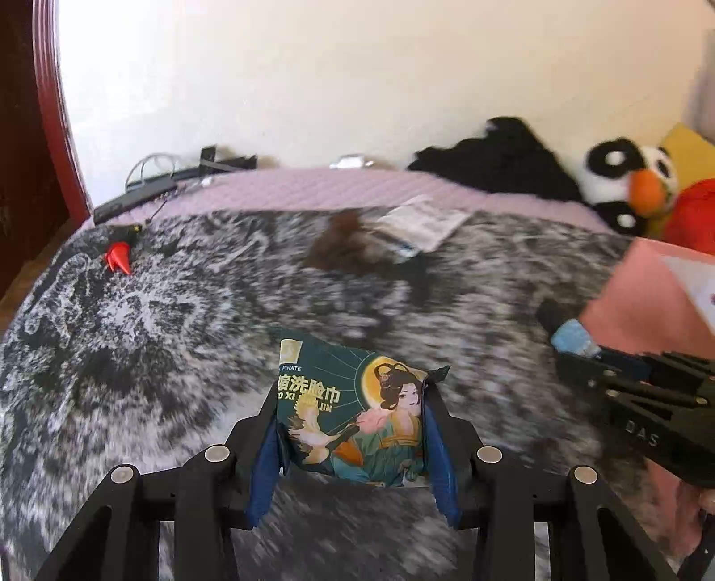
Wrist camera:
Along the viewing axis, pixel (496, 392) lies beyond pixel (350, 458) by 4.6 in.
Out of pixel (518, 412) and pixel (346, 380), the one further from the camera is pixel (518, 412).
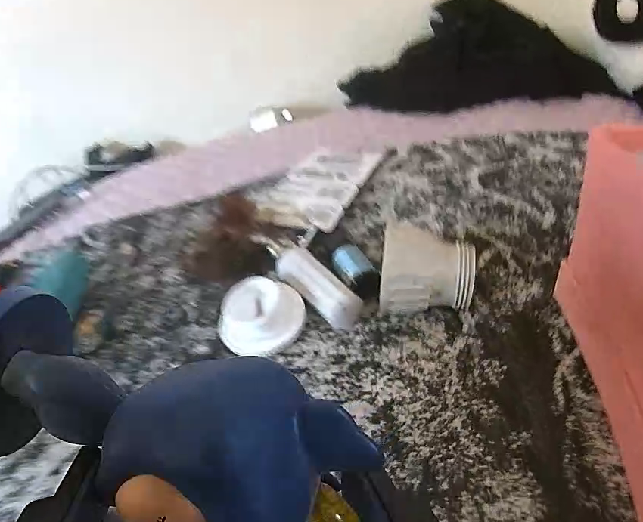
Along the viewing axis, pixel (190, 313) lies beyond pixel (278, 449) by 11.1 in.
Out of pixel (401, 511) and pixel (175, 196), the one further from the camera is pixel (175, 196).
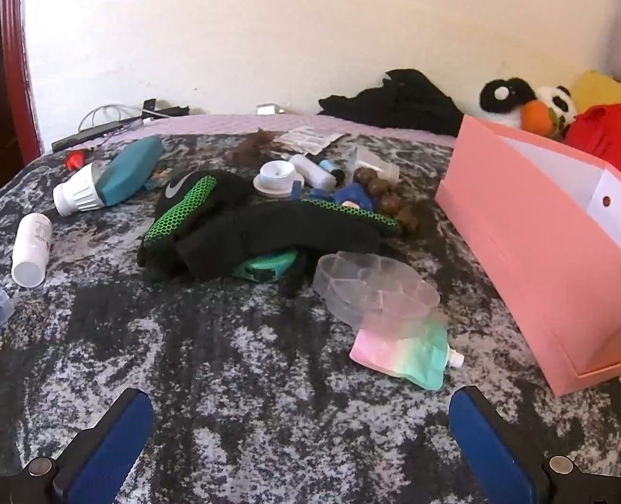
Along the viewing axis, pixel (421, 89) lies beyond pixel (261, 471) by 17.9 in.
